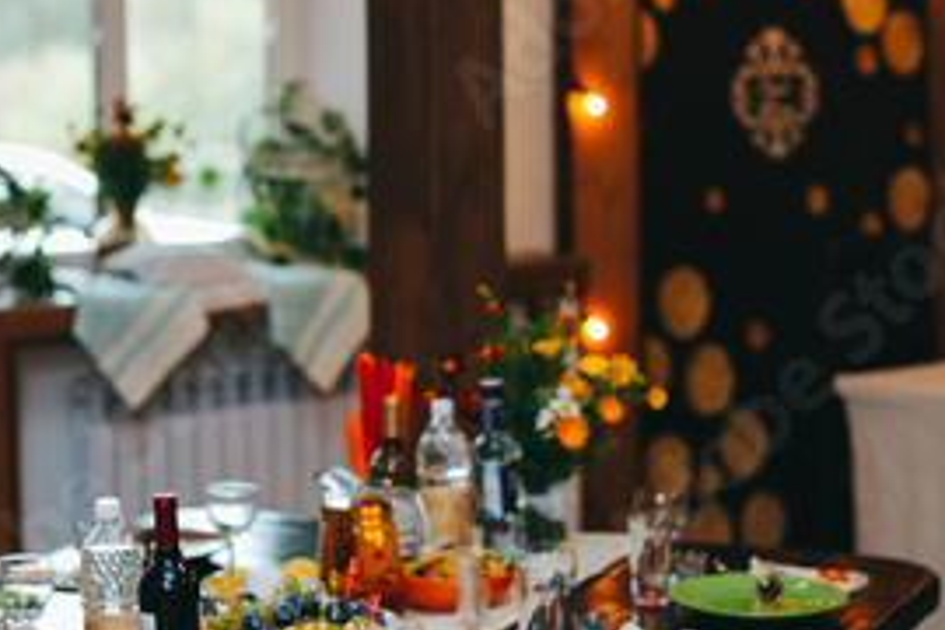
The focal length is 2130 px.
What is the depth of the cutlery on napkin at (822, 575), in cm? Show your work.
Endpoints: (748, 561), (866, 585)
Actual span ≈ 17.2 cm
Span in the image = √((866 − 748)² + (585 − 561)²) = 120 px
Distance from the camera = focal length × actual span ÷ span in the image = 2130 × 17.2 ÷ 120 = 305.3 cm
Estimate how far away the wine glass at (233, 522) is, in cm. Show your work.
Endpoints: (232, 479), (232, 566)
Actual span ≈ 12.2 cm
Span in the image = 566 − 479 = 87 px
Distance from the camera = focal length × actual span ÷ span in the image = 2130 × 12.2 ÷ 87 = 298.7 cm
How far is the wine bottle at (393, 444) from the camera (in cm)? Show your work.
Endpoints: (392, 394), (391, 486)
Actual span ≈ 13.2 cm
Span in the image = √((392 − 391)² + (486 − 394)²) = 92 px
Distance from the camera = focal length × actual span ÷ span in the image = 2130 × 13.2 ÷ 92 = 305.6 cm
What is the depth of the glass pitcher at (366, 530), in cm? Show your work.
Endpoints: (345, 468), (345, 599)
Actual span ≈ 17.1 cm
Span in the image = 599 − 468 = 131 px
Distance from the camera = focal length × actual span ÷ span in the image = 2130 × 17.1 ÷ 131 = 278.0 cm
